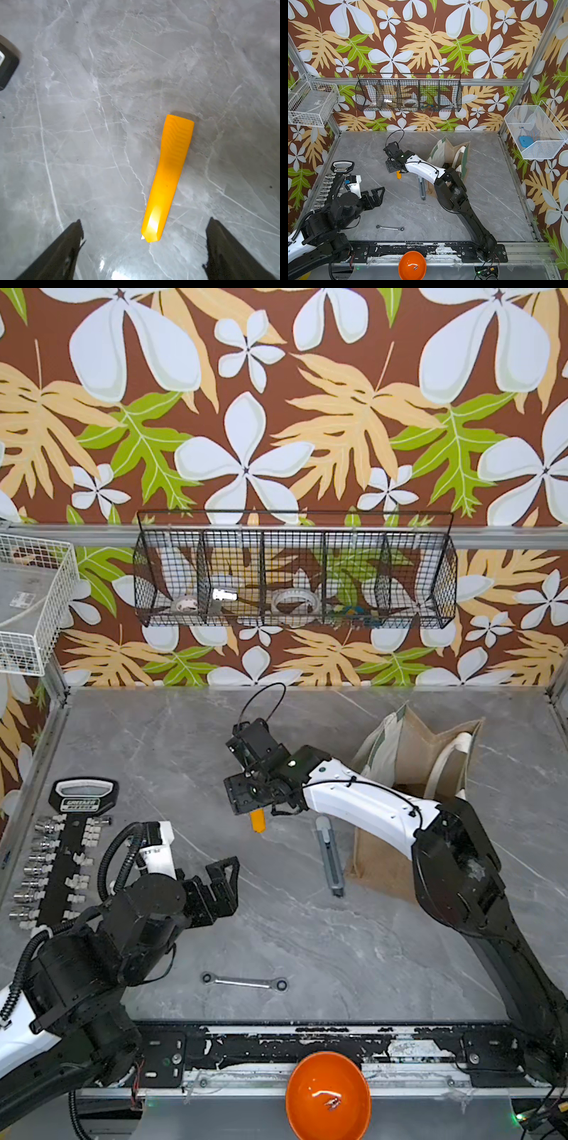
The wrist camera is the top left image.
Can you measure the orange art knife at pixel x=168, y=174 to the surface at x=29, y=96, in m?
0.229 meters.
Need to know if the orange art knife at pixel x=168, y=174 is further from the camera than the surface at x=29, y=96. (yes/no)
No.
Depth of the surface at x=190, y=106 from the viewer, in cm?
20.9 centimeters.
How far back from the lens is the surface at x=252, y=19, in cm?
21.8 centimeters.
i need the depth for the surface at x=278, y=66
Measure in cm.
20.3 centimeters.
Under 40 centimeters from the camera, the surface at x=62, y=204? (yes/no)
Yes.
